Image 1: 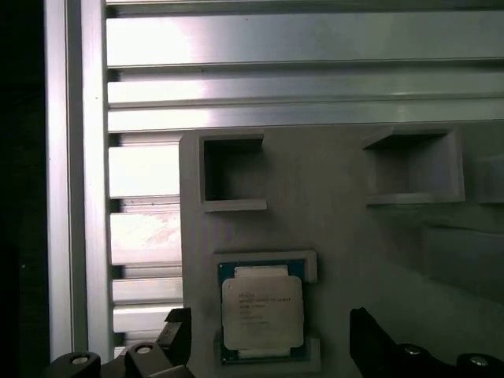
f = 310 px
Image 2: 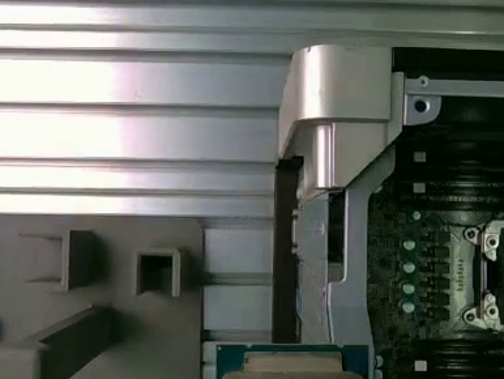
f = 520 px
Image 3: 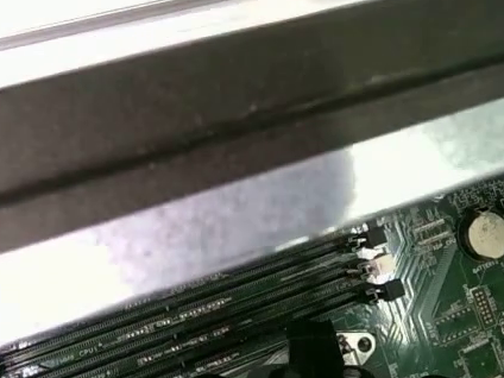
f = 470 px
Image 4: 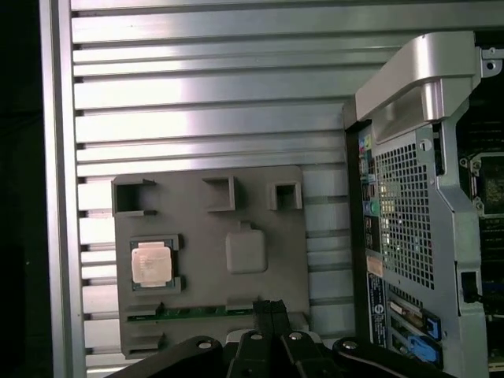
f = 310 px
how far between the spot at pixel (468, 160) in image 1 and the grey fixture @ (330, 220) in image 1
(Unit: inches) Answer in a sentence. I get 3.6in.
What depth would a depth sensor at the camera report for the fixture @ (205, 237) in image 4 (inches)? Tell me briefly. About 14.1in.
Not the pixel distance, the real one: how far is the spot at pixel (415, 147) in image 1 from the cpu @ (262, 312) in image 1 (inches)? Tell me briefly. Straight line: 4.9in.
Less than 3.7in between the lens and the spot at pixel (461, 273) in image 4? No
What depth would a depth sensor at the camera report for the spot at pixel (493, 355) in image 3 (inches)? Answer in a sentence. The camera is 7.6in from the spot at pixel (493, 355) in image 3.
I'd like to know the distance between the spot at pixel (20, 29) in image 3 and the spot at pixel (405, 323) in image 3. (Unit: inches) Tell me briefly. Just about 8.0in.
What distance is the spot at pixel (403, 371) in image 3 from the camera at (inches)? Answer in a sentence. The spot at pixel (403, 371) in image 3 sits about 7.4in away.
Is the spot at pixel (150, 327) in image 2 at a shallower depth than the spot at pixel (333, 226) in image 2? No
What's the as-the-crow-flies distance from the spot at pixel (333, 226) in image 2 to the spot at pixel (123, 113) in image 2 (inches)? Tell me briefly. About 8.5in apart.
